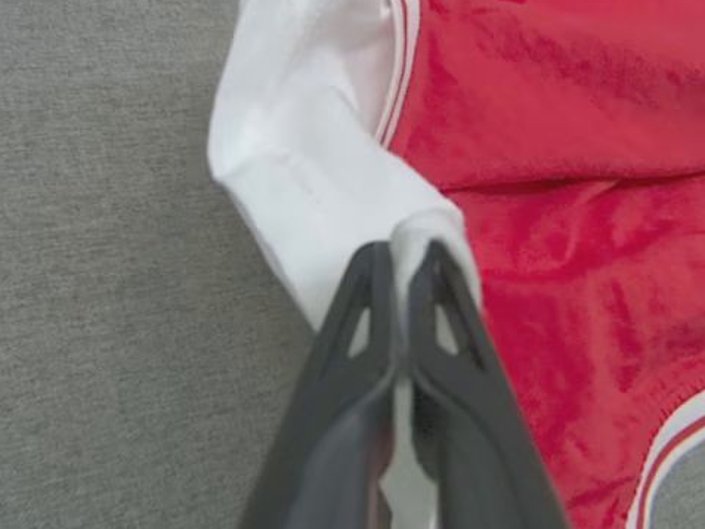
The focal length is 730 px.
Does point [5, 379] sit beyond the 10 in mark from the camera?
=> nope
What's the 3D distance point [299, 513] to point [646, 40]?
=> 23.1 cm
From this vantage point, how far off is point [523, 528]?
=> 6.4 cm
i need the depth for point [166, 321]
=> 18.8 cm
